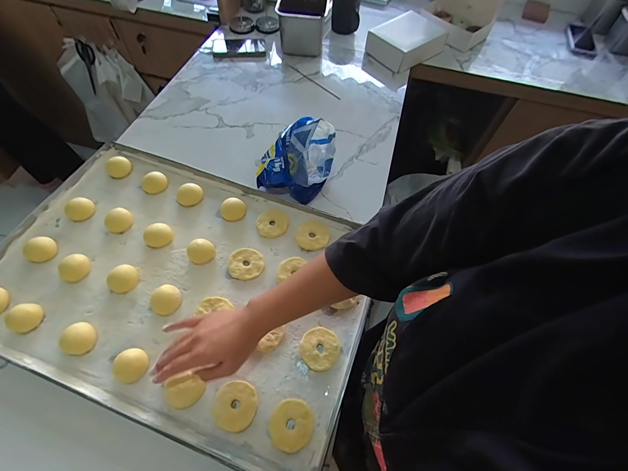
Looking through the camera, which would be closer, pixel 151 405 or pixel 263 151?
pixel 151 405

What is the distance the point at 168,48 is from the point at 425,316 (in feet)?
4.025

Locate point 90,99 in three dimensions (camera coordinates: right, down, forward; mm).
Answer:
(-907, -552, 1244)

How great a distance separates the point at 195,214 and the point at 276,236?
16.9 centimetres

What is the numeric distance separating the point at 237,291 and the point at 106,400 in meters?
0.227

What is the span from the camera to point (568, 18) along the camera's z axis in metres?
1.068

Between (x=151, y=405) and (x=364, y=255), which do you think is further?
(x=151, y=405)

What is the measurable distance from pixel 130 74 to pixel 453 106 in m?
1.177

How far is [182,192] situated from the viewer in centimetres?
58.2

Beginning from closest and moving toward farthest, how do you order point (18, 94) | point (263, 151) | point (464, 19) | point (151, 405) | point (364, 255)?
point (364, 255)
point (151, 405)
point (263, 151)
point (464, 19)
point (18, 94)

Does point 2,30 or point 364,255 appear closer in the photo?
point 364,255

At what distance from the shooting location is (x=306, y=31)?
31.54 inches

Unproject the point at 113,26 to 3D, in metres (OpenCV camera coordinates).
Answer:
(-0.677, -0.705, 1.037)

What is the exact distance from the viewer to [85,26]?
1.065 meters

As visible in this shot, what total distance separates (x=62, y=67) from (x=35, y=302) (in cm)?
111.8

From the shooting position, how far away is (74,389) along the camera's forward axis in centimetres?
42.1

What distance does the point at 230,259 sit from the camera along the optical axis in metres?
0.531

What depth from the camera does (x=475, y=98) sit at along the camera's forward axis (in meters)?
0.956

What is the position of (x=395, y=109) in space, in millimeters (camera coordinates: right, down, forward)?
(203, -312, 762)

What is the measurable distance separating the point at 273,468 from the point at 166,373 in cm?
18.6

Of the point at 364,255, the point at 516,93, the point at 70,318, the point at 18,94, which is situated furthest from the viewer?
the point at 18,94

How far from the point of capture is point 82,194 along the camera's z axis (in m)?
0.584

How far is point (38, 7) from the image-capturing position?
3.386 ft
